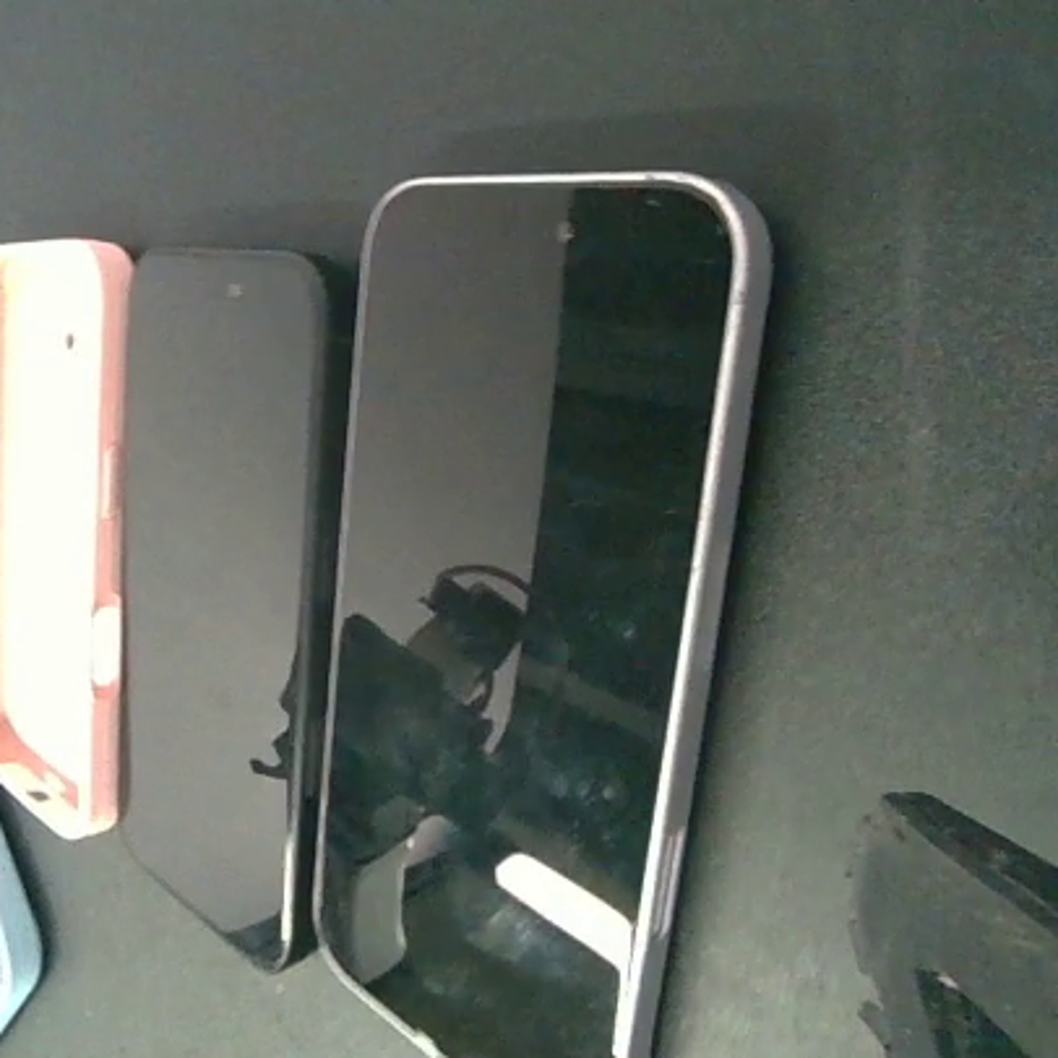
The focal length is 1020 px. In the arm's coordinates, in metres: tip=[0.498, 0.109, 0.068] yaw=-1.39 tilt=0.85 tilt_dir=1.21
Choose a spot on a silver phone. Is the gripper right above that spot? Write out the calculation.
Silver phone: at (561, 324)
Where the gripper would land: (738, 719)
Error right in the image ≈ -0.023 m
Error up in the image ≈ 0.055 m
Image right, in the arm's axes = (cos(yaw), sin(yaw)) = (cos(-1.39), sin(-1.39)) = (0.180, -0.984)
Image up, in the arm's axes = (-sin(yaw), cos(yaw)) = (0.984, 0.180)
Move = error right × image right + error up × image up = -0.023 × (0.180, -0.984) + 0.055 × (0.984, 0.180) = (0.050, 0.033) m
Target = tip + move = (0.498, 0.109) + (0.050, 0.033) = (0.548, 0.142) m
Length of the move = √(0.050² + 0.033²) = 0.060 m
Lined up (within 0.02 m)? 0.060 ≥ 0.02, so no
